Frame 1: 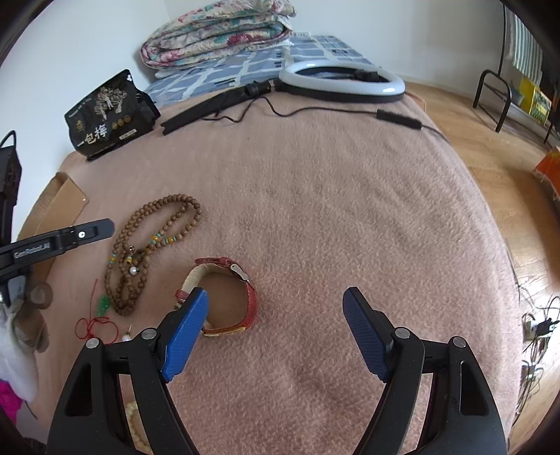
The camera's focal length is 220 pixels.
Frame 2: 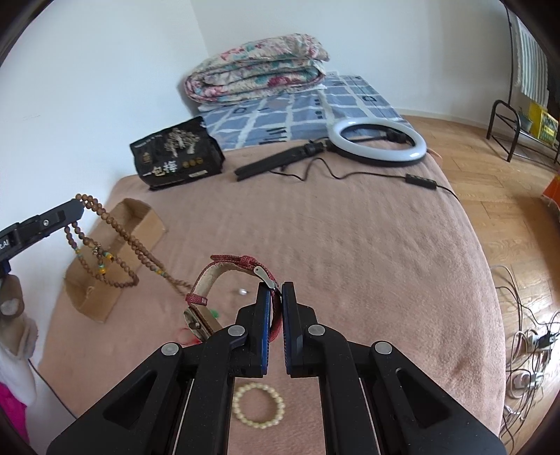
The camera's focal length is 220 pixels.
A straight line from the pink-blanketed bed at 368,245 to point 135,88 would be 1.036 m long.
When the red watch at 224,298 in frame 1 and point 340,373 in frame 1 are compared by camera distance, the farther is the red watch at 224,298 in frame 1.
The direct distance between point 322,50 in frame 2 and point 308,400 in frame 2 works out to 1.182 m.
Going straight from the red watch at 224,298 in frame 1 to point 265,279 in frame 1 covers 0.034 m.
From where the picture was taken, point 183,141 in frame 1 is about 0.292 m away.
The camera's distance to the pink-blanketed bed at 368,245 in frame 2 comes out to 0.291 m.
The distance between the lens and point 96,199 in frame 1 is 0.268 m.
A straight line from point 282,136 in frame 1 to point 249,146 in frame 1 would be 0.043 m long.
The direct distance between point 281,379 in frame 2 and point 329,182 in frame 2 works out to 0.341 m.
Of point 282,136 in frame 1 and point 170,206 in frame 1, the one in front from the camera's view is point 170,206 in frame 1.
